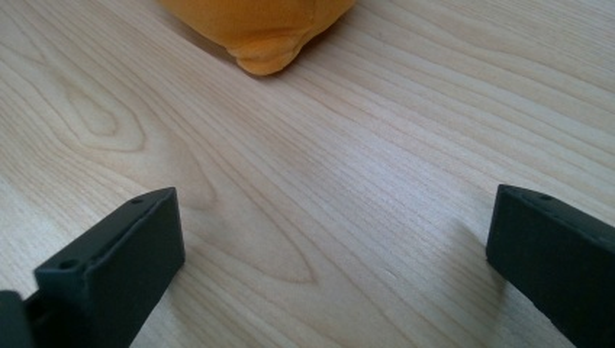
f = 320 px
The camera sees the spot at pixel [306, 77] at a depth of 13 cm.
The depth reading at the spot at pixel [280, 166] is 11 cm.
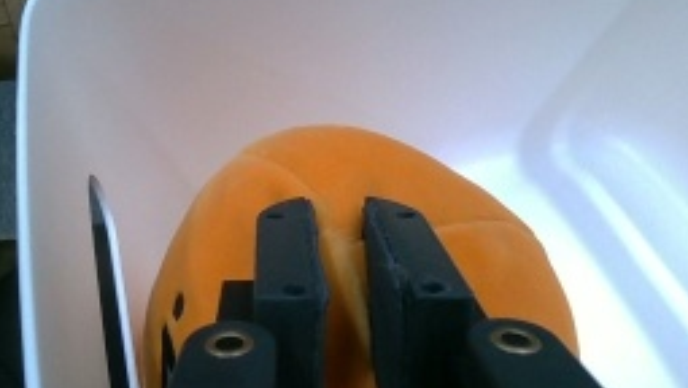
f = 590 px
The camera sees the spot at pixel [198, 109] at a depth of 22 cm.
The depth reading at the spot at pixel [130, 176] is 21 cm.
